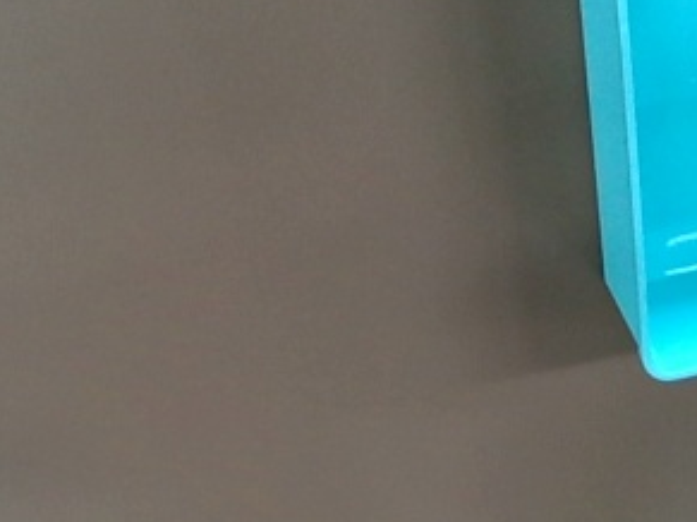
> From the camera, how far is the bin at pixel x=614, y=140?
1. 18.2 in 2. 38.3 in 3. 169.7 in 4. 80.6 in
1. 18.2 in
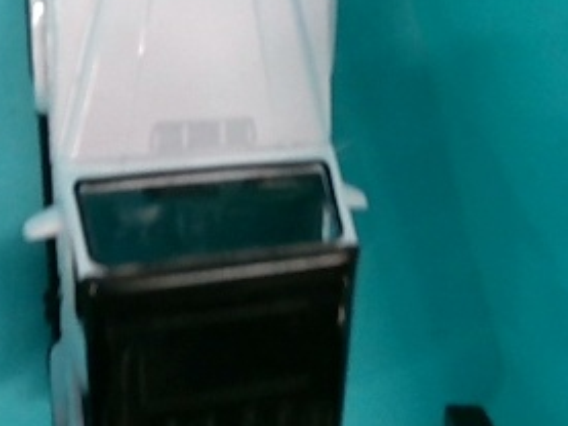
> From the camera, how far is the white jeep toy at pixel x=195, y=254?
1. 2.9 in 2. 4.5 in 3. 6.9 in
2. 4.5 in
